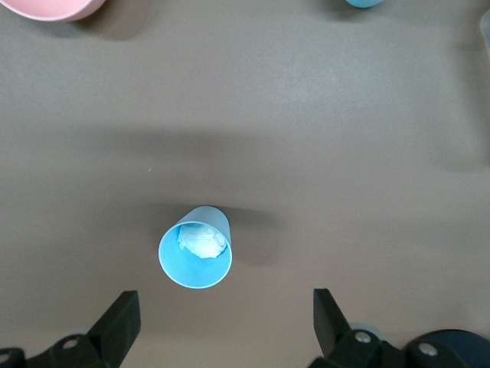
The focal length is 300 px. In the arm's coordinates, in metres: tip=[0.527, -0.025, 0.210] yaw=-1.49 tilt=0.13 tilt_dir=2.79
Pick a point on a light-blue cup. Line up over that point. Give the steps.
Light-blue cup: pixel (194, 272)
Going straight down, the gripper lands at: (245, 193)
Gap right in the picture ≈ -0.055 m
Gap up in the picture ≈ -0.078 m
Picture right, in the arm's axes = (cos(yaw), sin(yaw)) = (cos(-1.49), sin(-1.49)) = (0.081, -0.997)
Picture up, in the arm's axes = (-sin(yaw), cos(yaw)) = (0.997, 0.081)
Move = gap right × picture right + gap up × picture up = -0.055 × (0.081, -0.997) + (-0.078) × (0.997, 0.081) = (-0.082, 0.049) m
Goal = tip + move = (0.527, -0.025) + (-0.082, 0.049) = (0.445, 0.024) m
Distance to move = √((-0.082)² + 0.049²) = 0.096 m
Already lined up (within 0.02 m)? 0.096 ≥ 0.02, so no
